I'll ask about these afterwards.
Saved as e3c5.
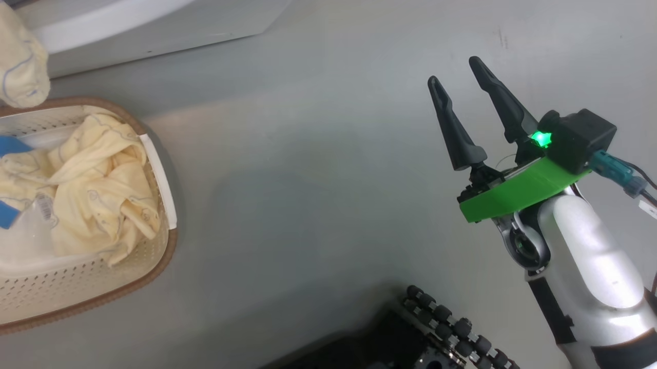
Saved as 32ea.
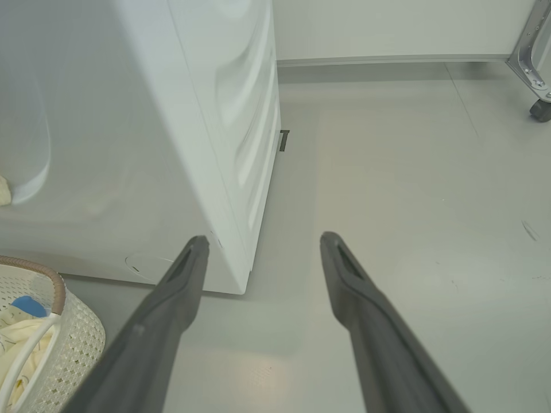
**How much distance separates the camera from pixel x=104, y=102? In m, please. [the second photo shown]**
0.18 metres

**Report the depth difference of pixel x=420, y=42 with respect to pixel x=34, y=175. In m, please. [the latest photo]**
0.39 metres

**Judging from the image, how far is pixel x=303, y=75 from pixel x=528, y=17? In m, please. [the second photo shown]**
0.54 metres

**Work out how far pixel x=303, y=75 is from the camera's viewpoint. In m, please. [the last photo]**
0.83 metres

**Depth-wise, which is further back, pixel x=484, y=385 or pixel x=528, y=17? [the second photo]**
pixel x=528, y=17

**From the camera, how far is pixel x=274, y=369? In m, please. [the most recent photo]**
0.38 metres

